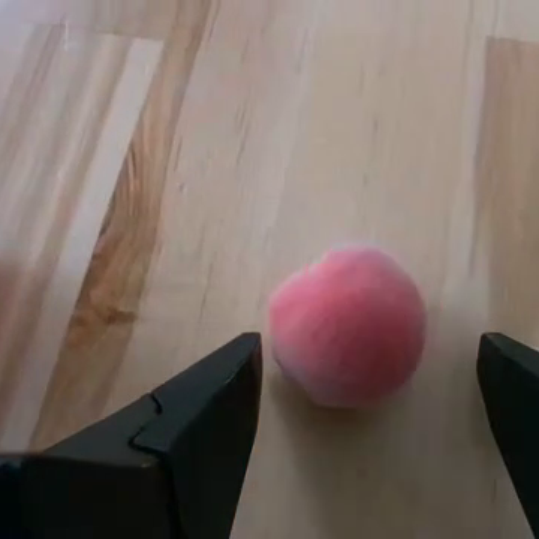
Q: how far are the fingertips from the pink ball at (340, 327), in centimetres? About 1.4 centimetres
